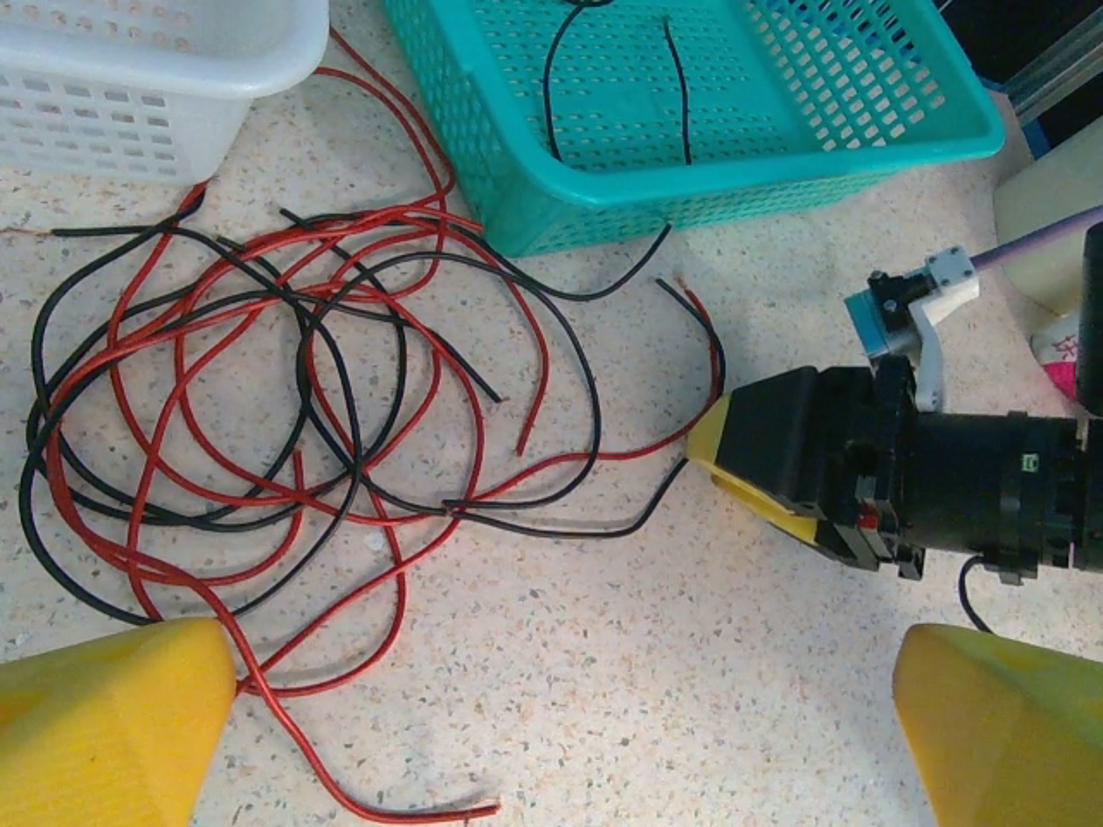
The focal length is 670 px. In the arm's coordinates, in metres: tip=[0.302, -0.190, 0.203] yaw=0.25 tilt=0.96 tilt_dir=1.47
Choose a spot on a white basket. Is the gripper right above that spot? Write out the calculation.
White basket: at (116, 87)
Spot straight below the gripper: (346, 685)
Error right in the picture: about -0.104 m
Error up in the picture: about 0.170 m
Picture right, in the arm's axes = (cos(yaw), sin(yaw)) = (cos(0.25), sin(0.25)) = (0.969, 0.247)
Picture up, in the arm's axes = (-sin(yaw), cos(yaw)) = (-0.247, 0.969)
Move = error right * picture right + error up * picture up = -0.104 * (0.969, 0.247) + 0.170 * (-0.247, 0.969) = (-0.143, 0.139) m
New position = tip + move = (0.302, -0.190) + (-0.143, 0.139) = (0.159, -0.051) m
Length of the move = sqrt((-0.143)^2 + 0.139^2) = 0.199 m
Lined up (within 0.02 m)? 0.199 >= 0.02, so no
